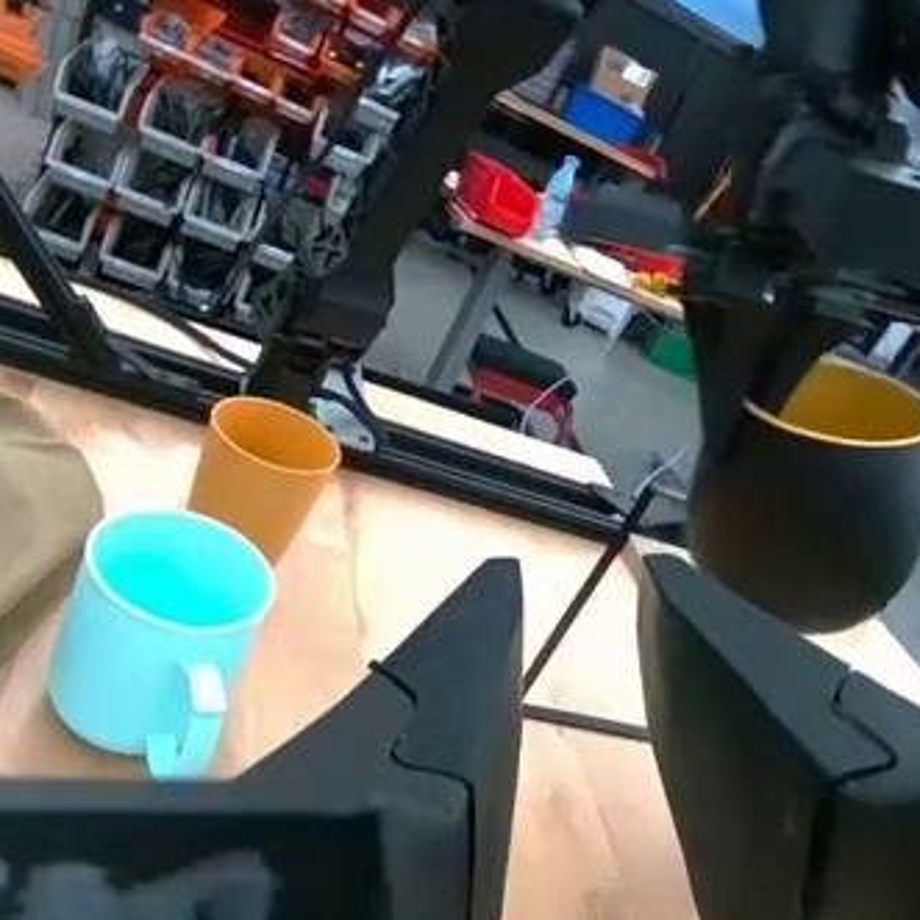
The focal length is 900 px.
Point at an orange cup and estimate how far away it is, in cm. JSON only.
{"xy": [270, 476], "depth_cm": 49.9}
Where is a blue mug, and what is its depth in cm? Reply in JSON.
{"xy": [162, 626], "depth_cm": 37.0}
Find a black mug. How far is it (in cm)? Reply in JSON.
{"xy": [815, 501], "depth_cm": 37.0}
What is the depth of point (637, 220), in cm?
34.3
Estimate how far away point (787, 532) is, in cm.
37.8
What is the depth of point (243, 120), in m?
2.12
